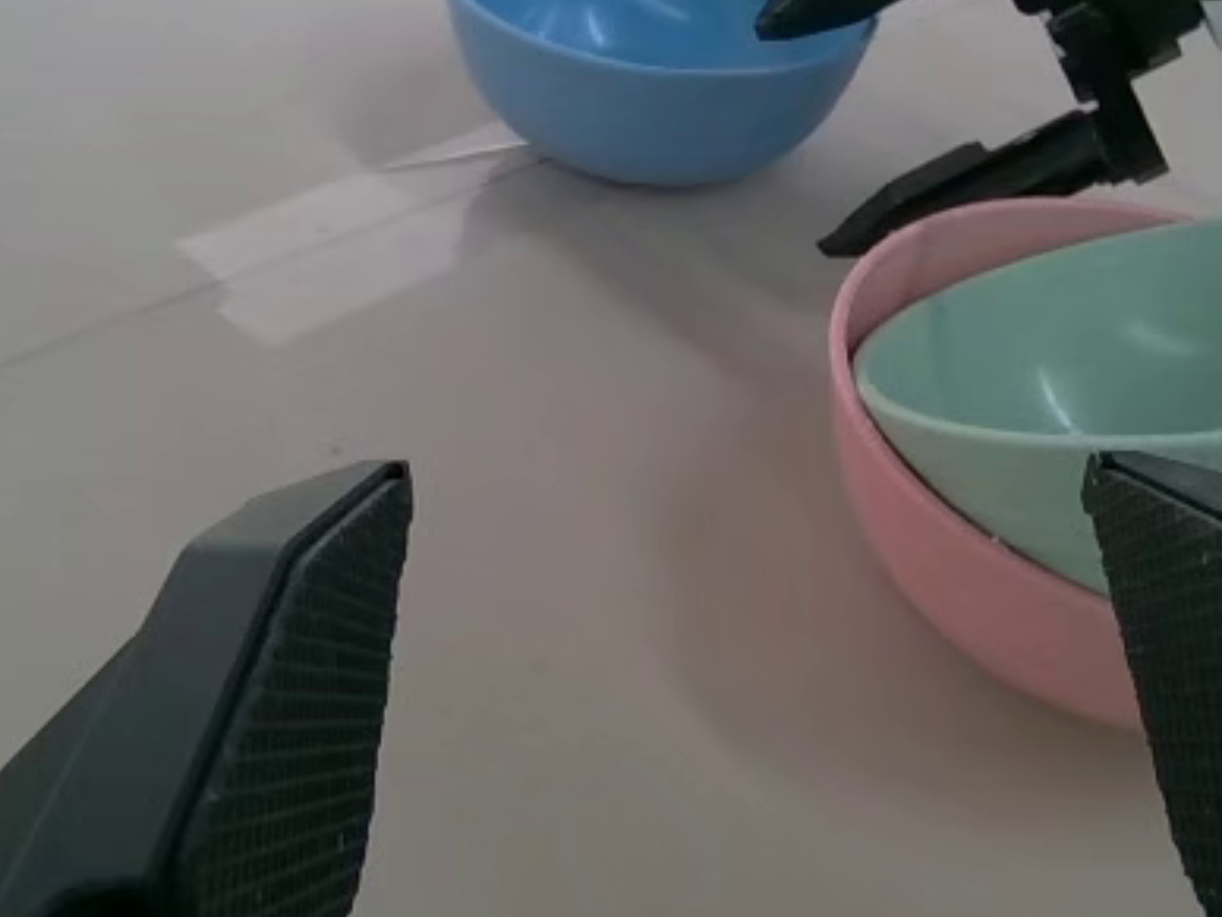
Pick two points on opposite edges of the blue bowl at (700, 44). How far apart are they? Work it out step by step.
Physical span ≈ 11.8 cm
Edge pixels: (454, 31), (863, 53)
Span in pixels = √((863 − 454)² + (53 − 31)²) = 410 px
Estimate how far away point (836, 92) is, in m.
0.361
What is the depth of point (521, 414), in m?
0.299
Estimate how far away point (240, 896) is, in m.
0.064
